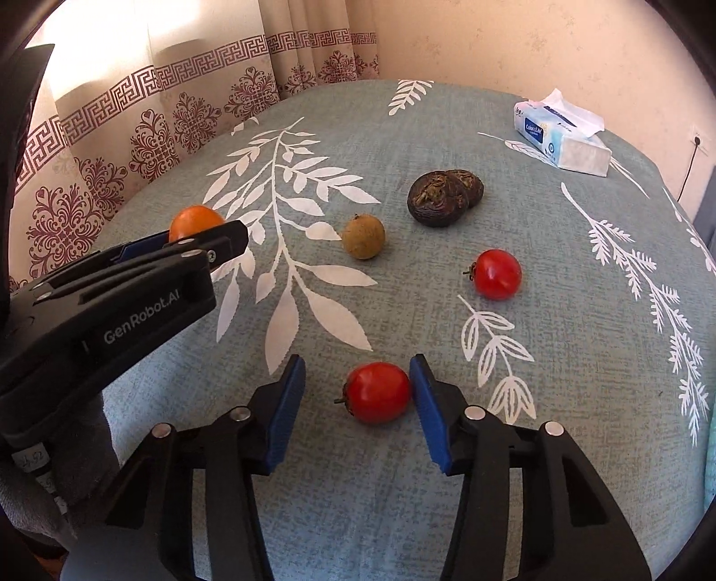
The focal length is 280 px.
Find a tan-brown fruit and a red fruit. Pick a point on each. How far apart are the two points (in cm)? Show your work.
Tan-brown fruit: at (364, 234), depth ≈ 15.8 cm
Red fruit: at (496, 273), depth ≈ 13.1 cm
Offset in the image plane ≈ 7.3 cm
Depth offset = 15.8 − 13.1 = 2.7 cm
Total distance = √(offset in the image plane² + depth offset²) = √(7.3² + 2.7²) = 7.8 cm
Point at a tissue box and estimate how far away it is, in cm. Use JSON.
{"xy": [545, 128], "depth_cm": 22.0}
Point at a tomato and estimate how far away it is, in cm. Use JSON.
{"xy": [376, 390], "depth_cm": 10.2}
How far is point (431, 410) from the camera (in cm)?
8.4
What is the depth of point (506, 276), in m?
0.130
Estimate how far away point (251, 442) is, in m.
0.067
